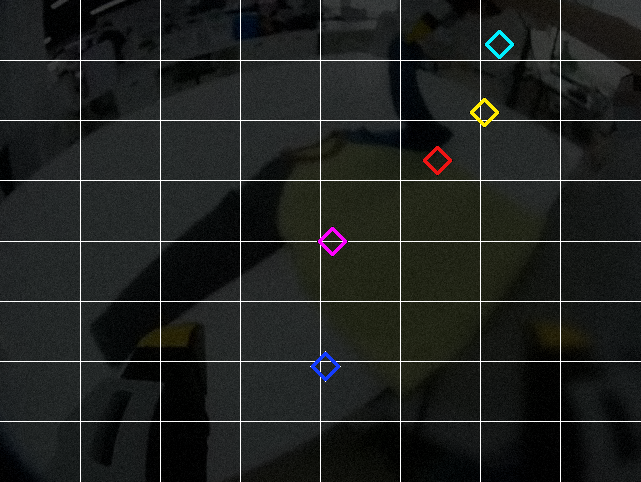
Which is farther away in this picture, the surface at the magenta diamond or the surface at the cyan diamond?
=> surface at the cyan diamond
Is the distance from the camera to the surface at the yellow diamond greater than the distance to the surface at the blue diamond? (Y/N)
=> Y
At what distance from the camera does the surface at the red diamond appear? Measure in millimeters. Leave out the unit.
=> 471
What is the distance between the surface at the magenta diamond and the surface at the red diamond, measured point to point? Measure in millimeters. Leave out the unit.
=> 282
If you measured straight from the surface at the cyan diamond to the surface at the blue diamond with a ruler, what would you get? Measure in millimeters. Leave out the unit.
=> 5328
